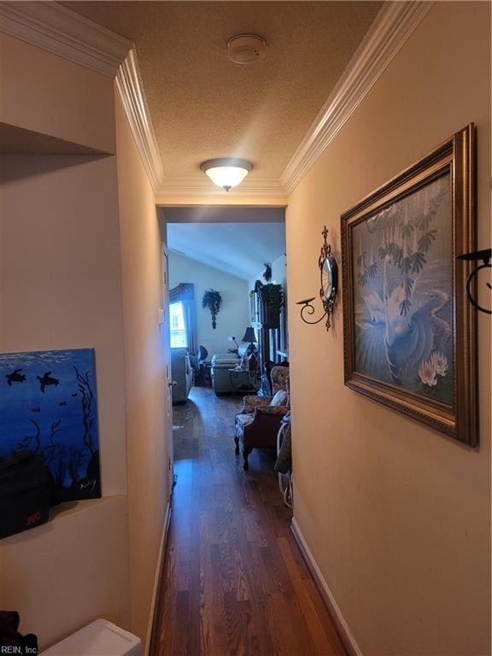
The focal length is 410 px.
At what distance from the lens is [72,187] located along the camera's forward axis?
131cm

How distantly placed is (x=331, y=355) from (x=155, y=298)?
123 centimetres

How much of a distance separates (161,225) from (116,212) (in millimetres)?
1727

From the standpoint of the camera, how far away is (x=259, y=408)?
13.3 ft

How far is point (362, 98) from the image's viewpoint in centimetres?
151

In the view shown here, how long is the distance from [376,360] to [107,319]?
93 centimetres

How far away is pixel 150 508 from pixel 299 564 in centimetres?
109

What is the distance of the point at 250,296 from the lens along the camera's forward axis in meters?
8.97

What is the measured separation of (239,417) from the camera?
4480mm

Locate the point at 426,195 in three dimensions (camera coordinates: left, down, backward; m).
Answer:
(-0.49, -0.36, -1.10)

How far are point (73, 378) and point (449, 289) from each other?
1.13m

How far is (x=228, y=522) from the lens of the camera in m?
3.04

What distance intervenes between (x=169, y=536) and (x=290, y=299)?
1858 mm

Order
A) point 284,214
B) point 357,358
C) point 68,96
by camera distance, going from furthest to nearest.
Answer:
point 284,214, point 357,358, point 68,96

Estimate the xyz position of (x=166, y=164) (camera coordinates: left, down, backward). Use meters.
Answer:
(0.46, -0.96, -2.38)

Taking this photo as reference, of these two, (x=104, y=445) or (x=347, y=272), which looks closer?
(x=104, y=445)

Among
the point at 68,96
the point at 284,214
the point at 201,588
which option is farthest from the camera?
the point at 284,214

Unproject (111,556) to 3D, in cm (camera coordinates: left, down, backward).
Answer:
(45, 76, -135)

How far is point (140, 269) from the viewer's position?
1889 millimetres

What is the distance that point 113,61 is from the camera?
128cm

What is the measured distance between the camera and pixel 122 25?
1185 mm

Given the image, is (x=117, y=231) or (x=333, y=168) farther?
(x=333, y=168)

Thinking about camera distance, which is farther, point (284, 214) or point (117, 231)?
point (284, 214)
